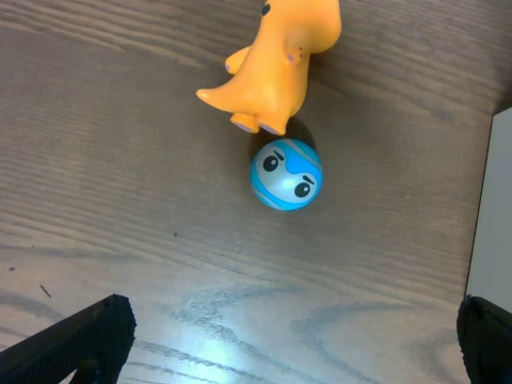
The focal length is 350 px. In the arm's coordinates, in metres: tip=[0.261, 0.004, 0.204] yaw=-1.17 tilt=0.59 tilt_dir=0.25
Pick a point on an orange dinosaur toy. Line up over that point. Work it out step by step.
Orange dinosaur toy: at (261, 95)
Spot straight below the gripper: (265, 261)
Error right in the picture ≈ -0.007 m
Error up in the picture ≈ 0.129 m
Picture right, in the arm's axes = (cos(yaw), sin(yaw)) = (cos(-1.17), sin(-1.17)) = (0.390, -0.921)
Picture up, in the arm's axes = (-sin(yaw), cos(yaw)) = (0.921, 0.390)
Move = error right × picture right + error up × picture up = -0.007 × (0.390, -0.921) + 0.129 × (0.921, 0.390) = (0.116, 0.057) m
Goal = tip + move = (0.261, 0.004) + (0.116, 0.057) = (0.377, 0.061) m
Length of the move = √(0.116² + 0.057²) = 0.129 m
Lined up before the move (within 0.02 m)? 0.129 ≥ 0.02, so no
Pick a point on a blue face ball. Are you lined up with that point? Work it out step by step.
Blue face ball: at (285, 164)
Spot straight below the gripper: (265, 261)
Error right in the picture ≈ 0.011 m
Error up in the picture ≈ 0.076 m
Picture right, in the arm's axes = (cos(yaw), sin(yaw)) = (cos(-1.17), sin(-1.17)) = (0.390, -0.921)
Picture up, in the arm's axes = (-sin(yaw), cos(yaw)) = (0.921, 0.390)
Move = error right × picture right + error up × picture up = 0.011 × (0.390, -0.921) + 0.076 × (0.921, 0.390) = (0.074, 0.020) m
Goal = tip + move = (0.261, 0.004) + (0.074, 0.020) = (0.335, 0.024) m
Length of the move = √(0.074² + 0.020²) = 0.077 m
Lined up (within 0.02 m)? 0.077 ≥ 0.02, so no
